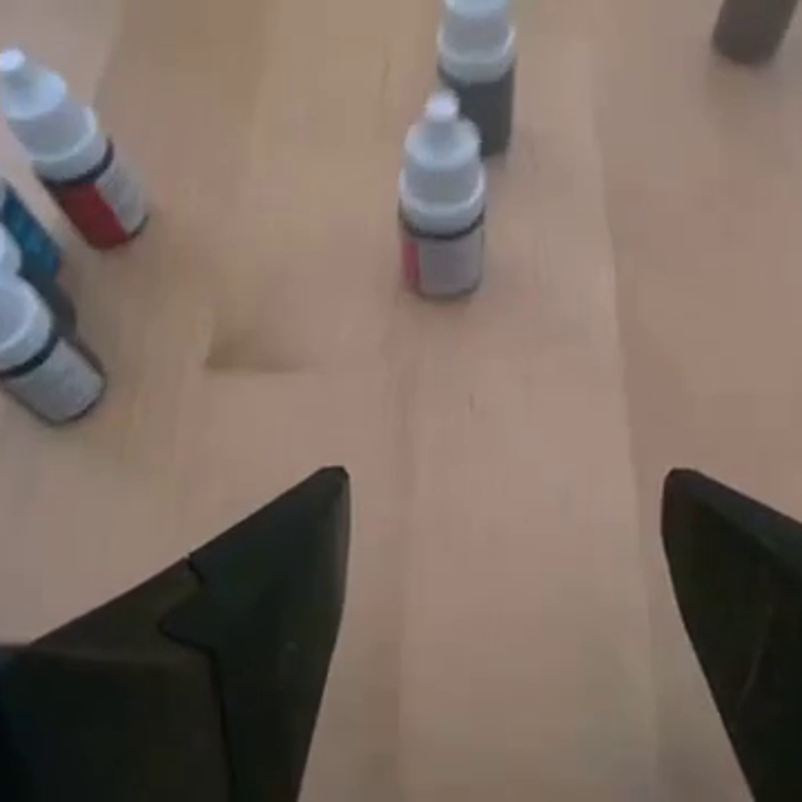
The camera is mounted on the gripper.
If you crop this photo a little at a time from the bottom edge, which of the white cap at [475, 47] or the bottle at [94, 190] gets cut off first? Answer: The bottle.
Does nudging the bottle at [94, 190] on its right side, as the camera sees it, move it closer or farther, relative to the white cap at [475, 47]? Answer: Farther.
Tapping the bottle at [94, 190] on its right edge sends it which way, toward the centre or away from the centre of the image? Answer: Away from the centre.
